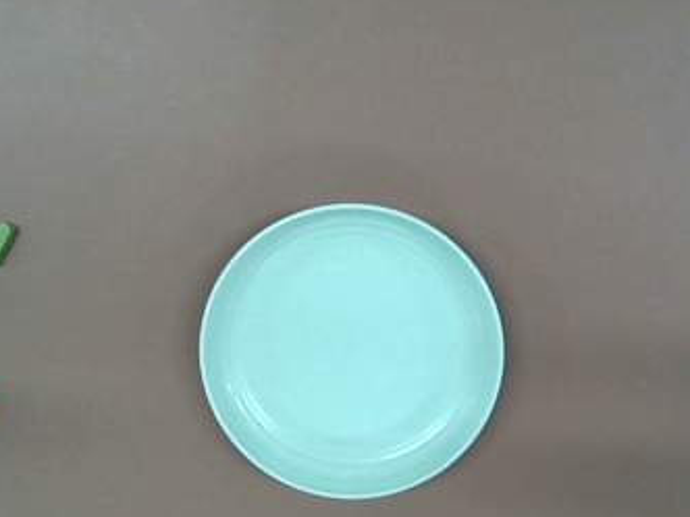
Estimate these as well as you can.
Find the depth of the spot at pixel [3, 17]. Answer in cm. A rough figure will do.
Answer: 53 centimeters
Give the depth of the spot at pixel [468, 77] relative to the camera. Answer in cm. A rough figure will do.
Answer: 52 centimeters
Is the spot at pixel [219, 48] nearer than 110 centimeters to the camera or not?
Answer: yes
